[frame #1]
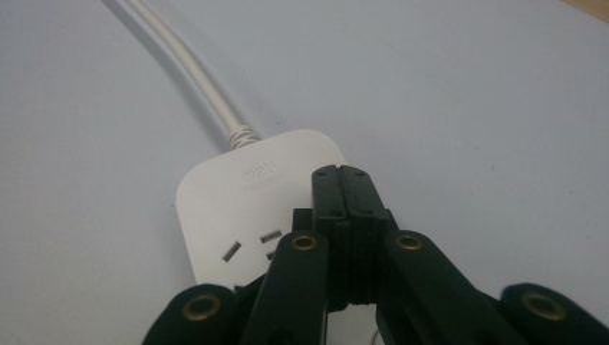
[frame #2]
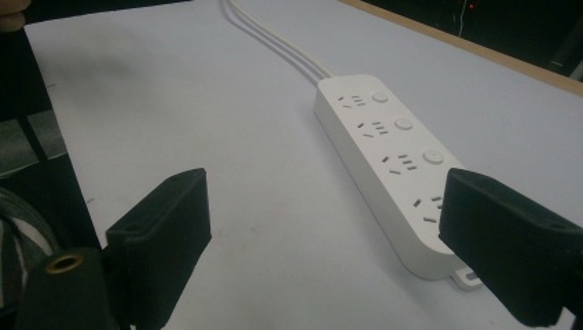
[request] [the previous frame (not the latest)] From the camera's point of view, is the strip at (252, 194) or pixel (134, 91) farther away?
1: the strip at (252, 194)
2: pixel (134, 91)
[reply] 2
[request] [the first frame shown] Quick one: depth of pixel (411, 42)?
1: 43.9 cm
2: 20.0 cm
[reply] 2
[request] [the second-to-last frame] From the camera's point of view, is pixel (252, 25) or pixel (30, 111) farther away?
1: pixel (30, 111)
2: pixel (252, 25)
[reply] 2
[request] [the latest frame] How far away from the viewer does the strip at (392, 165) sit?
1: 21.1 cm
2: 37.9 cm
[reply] 1
